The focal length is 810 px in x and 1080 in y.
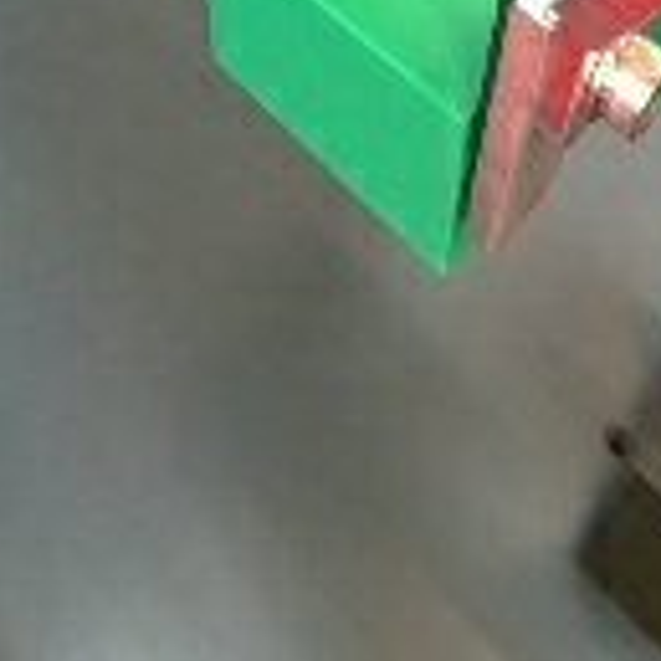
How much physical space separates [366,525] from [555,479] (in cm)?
5.5

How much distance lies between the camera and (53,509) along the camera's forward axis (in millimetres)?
220

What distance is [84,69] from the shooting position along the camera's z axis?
27.8 centimetres

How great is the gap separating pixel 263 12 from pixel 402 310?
116 mm

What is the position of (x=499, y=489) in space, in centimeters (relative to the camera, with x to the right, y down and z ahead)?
(4.7, 3.3, 23.0)

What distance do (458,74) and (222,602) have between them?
12.9 centimetres

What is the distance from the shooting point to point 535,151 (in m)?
0.127

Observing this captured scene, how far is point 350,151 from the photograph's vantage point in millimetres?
144

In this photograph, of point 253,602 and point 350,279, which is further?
point 350,279

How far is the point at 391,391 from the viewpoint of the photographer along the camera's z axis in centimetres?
23.9

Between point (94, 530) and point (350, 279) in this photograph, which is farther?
point (350, 279)

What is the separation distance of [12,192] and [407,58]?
6.79 inches

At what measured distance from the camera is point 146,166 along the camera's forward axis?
26.4 cm

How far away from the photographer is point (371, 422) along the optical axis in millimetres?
235

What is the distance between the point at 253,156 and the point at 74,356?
77 millimetres

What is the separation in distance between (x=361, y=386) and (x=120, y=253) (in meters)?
0.082

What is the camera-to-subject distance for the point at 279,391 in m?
0.237

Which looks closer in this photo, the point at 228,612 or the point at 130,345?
the point at 228,612

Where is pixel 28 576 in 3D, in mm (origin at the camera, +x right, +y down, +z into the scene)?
(-79, 48, 213)

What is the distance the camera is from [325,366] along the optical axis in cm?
24.1

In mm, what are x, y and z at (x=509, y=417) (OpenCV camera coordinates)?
(52, 18, 238)
